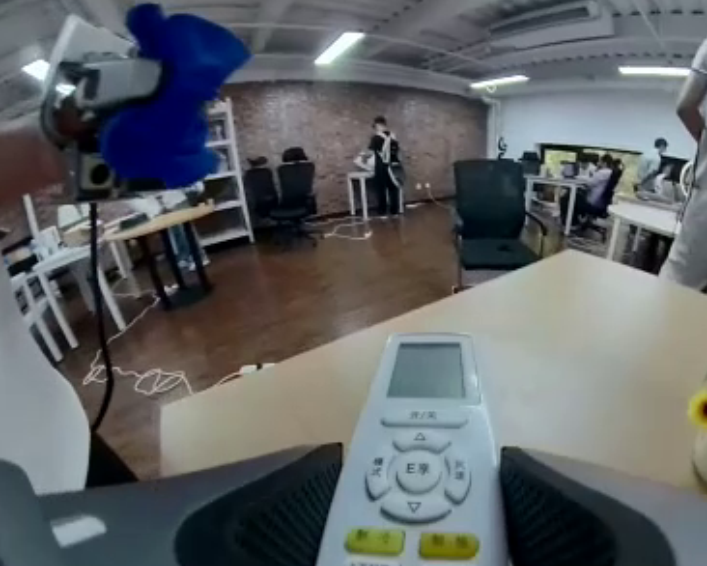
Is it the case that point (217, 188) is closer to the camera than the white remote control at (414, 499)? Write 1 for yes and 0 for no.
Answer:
0
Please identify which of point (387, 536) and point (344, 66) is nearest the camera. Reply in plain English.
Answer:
Of point (387, 536) and point (344, 66), the shallower in depth is point (387, 536).
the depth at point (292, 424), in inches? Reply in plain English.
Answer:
The z-distance from the camera to point (292, 424) is 11.2 inches.
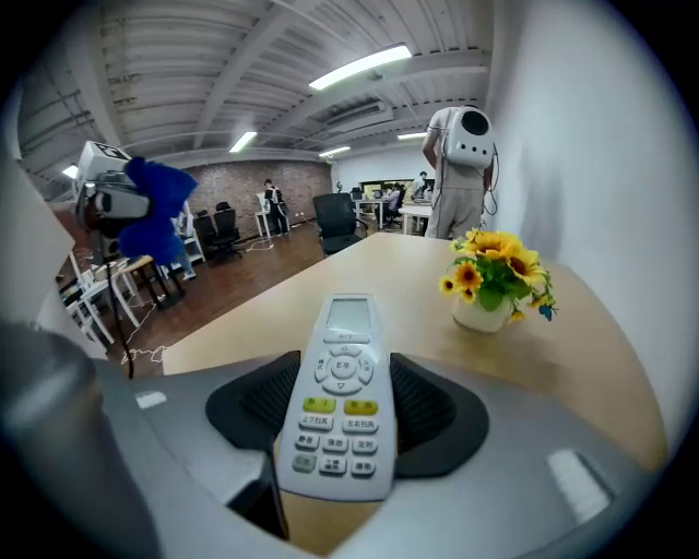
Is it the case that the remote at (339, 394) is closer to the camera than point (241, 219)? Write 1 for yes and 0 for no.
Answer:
1
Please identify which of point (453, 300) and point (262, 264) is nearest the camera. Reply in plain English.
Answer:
Of point (453, 300) and point (262, 264), the shallower in depth is point (453, 300).
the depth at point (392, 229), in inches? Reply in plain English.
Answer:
The z-distance from the camera to point (392, 229) is 149.5 inches.
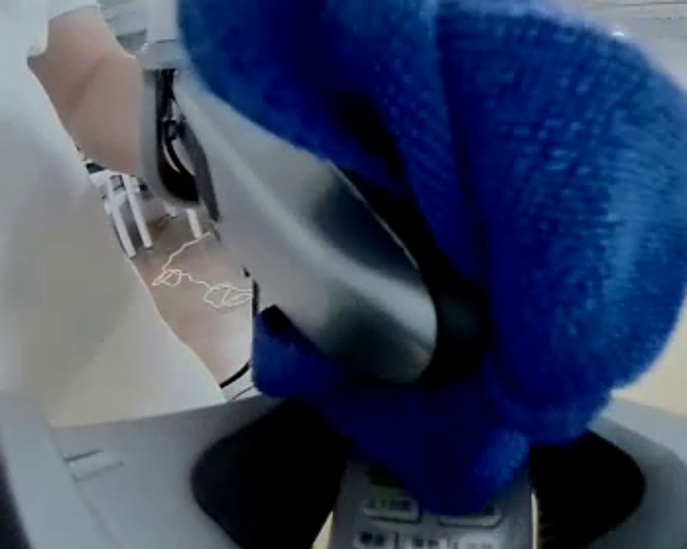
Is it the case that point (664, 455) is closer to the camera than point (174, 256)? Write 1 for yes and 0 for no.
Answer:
1
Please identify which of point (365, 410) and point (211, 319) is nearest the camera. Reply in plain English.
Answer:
Of point (365, 410) and point (211, 319), the shallower in depth is point (365, 410).
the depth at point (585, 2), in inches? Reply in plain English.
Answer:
The z-distance from the camera to point (585, 2) is 83.9 inches.
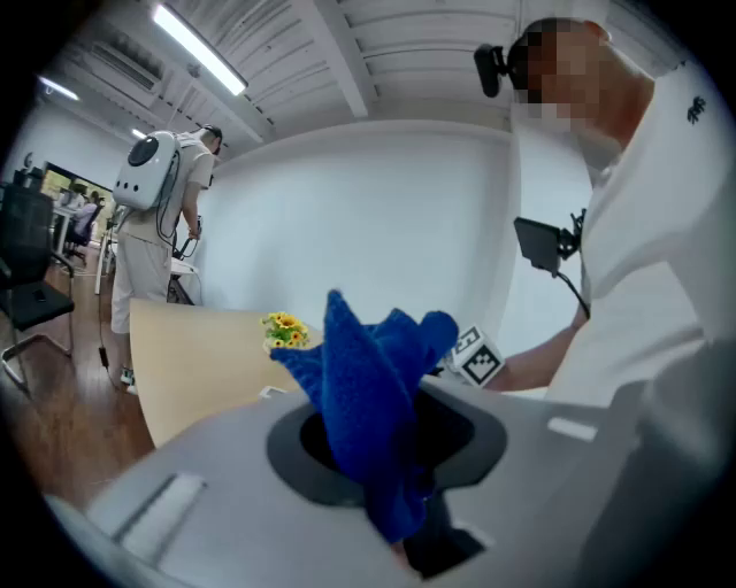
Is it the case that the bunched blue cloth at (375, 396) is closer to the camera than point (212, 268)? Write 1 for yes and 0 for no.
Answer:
1
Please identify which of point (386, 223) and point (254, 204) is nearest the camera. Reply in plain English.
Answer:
Of point (386, 223) and point (254, 204), the shallower in depth is point (386, 223).
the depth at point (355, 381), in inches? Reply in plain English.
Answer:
The z-distance from the camera to point (355, 381) is 2.5 inches.
